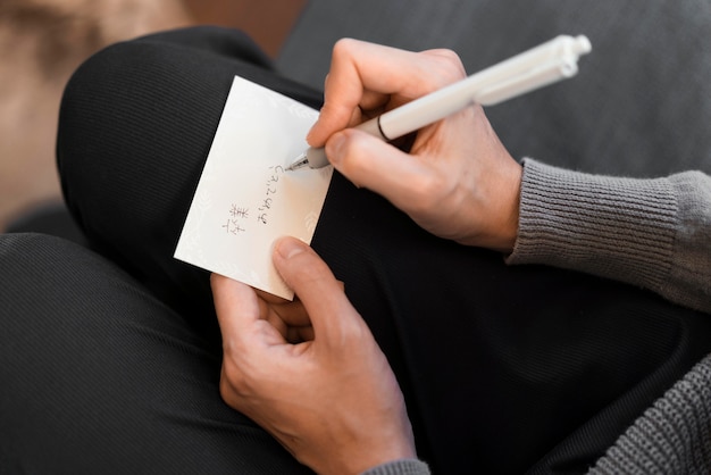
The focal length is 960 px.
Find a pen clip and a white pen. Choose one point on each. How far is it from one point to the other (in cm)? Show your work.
Pen clip: at (527, 81), depth ≈ 35.1 cm
White pen: at (470, 92), depth ≈ 36.7 cm
Difference across the image ≈ 1.9 cm
Depth difference = 36.7 − 35.1 = 1.6 cm
Straight-line distance = √(difference across the image² + depth difference²) = √(1.9² + 1.6²) = 2.5 cm
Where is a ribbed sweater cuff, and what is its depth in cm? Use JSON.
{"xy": [595, 224], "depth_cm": 45.3}
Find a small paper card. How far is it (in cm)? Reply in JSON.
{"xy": [254, 189], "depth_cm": 44.9}
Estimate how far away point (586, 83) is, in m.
0.55
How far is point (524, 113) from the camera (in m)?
0.56
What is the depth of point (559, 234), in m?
0.45
